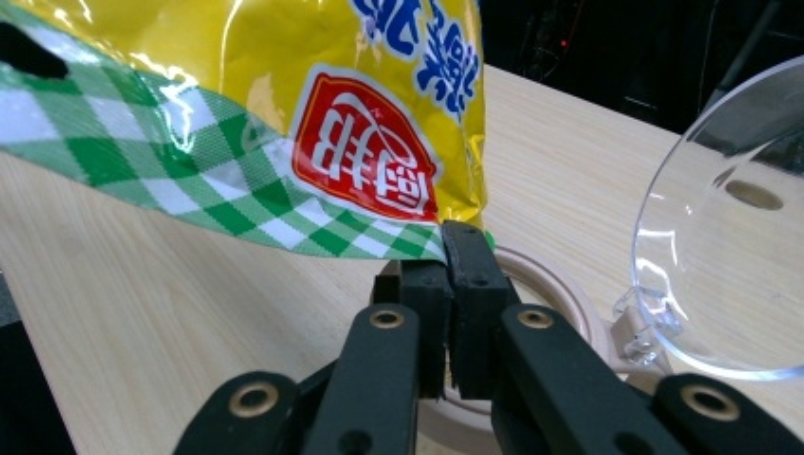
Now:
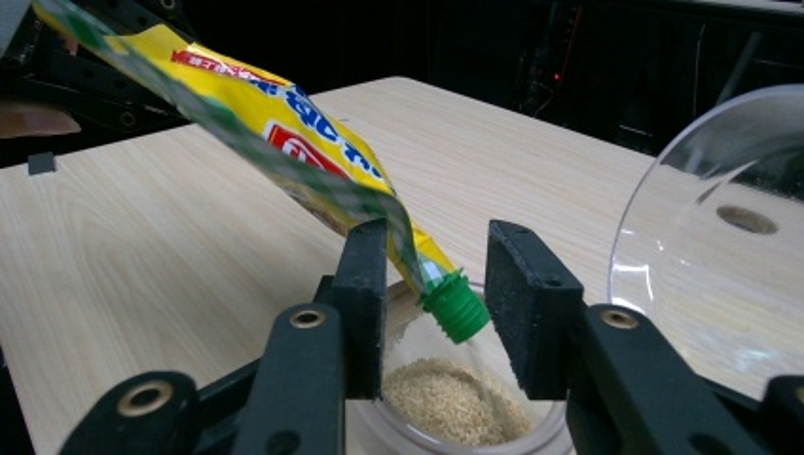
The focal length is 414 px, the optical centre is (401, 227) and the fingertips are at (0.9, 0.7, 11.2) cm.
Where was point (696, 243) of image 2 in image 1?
[714, 219]
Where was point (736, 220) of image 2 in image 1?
[743, 196]
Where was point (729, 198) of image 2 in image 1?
[746, 175]
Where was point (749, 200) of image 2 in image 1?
[763, 177]
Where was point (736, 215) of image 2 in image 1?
[745, 191]
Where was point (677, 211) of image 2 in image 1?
[698, 188]
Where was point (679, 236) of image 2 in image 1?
[700, 210]
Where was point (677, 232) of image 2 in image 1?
[698, 206]
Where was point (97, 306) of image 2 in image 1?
[106, 261]
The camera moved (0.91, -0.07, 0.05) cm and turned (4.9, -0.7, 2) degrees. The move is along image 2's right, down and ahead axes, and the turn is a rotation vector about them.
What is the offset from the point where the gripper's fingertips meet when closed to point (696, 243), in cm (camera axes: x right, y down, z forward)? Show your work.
Match in image 1: (714, 219)
Lens distortion: small
Without the rotation = (714, 219) rotated by (-4.9, 0.7, -2) degrees = (722, 243)
Shift in x = 722 − 696 = 26 px
Pixels from centre = 722 − 401 = 321 px
Depth = (focal length × move right − pixels from centre × move ahead) / shift = (414 × 0.91 − 321 × 0.05) / 26 = (376.74 − 16.05) / 26 = 360.69 / 26 = 13.9 cm
Right of the camera = (x − centre x) × depth / focal length = (696 − 401) × 13.9 / 414 = 9.9 cm
Down from the camera = (y − centre y) × depth / focal length = (243 − 227) × 13.9 / 414 = 0.5 cm
From the fingertips = (right, down, depth) − fingertips = (9.9, 0.5, 13.9) − (0.9, 0.7, 11.2) = (9.0, -0.2, 2.7) cm
If I closed now, would that point be between the fingertips? no
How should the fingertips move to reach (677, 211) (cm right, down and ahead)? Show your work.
Match in image 1: (698, 188)
Lens distortion: small
Without the rotation = (698, 188) rotated by (-4.9, 0.7, -2) degrees = (703, 213)
Shift in x = 703 − 677 = 26 px
Pixels from centre = 703 − 401 = 302 px
Depth = (focal length × move right − pixels from centre × move ahead) / shift = (414 × 0.91 − 302 × 0.05) / 26 = (376.74 − 15.1) / 26 = 361.64 / 26 = 13.9 cm
Right of the camera = (x − centre x) × depth / focal length = (677 − 401) × 13.9 / 414 = 9.3 cm
Down from the camera = (y − centre y) × depth / focal length = (211 − 227) × 13.9 / 414 = -0.5 cm
From the fingertips = (right, down, depth) − fingertips = (9.3, -0.5, 13.9) − (0.9, 0.7, 11.2) = (8.4, -1.2, 2.7) cm
If I closed now, would that point be between the fingertips? no
